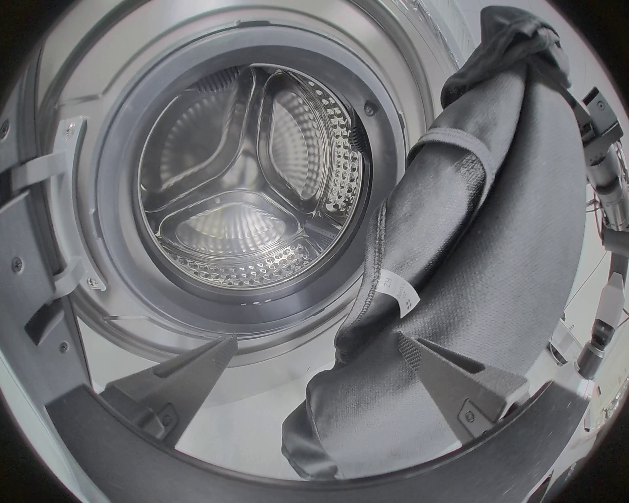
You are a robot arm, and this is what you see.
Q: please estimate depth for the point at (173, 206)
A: 31.4 cm, roughly.
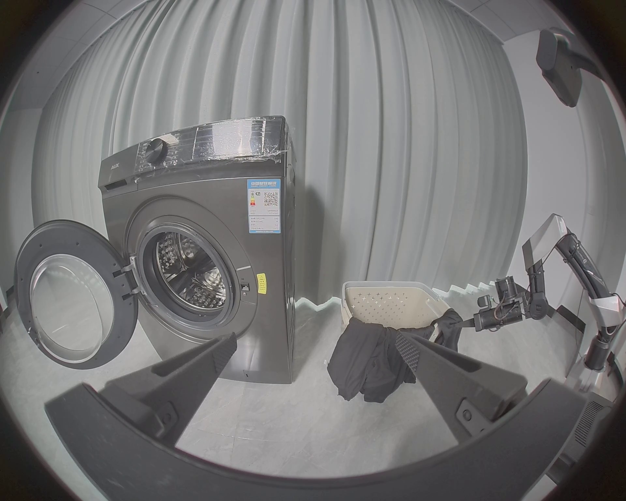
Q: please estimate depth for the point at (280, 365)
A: 50.6 cm, roughly.
